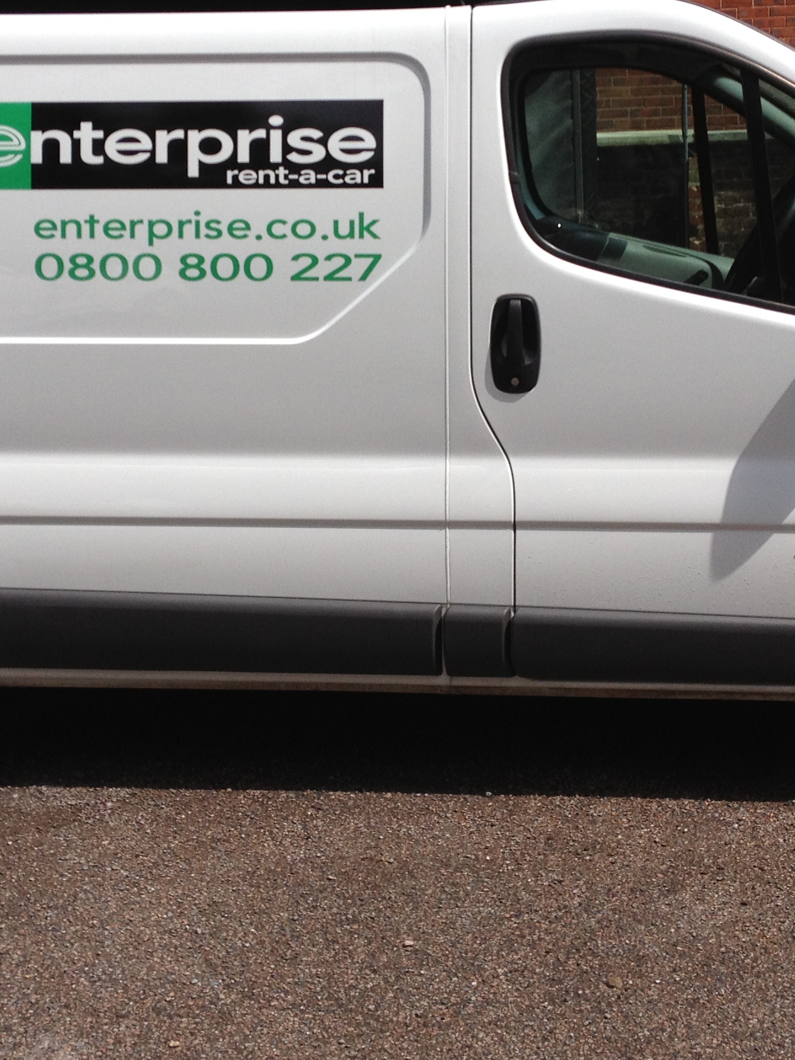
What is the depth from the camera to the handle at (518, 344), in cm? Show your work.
Opposite edges: (515, 294), (515, 393)
Real size across the view: about 22.9 cm
Size in the image = 393 - 294 = 99 px
Focal length: about 2030 px
Distance from the camera = focal length * real size / size in the image = 2030 * 22.9 / 99 = 469.6 cm
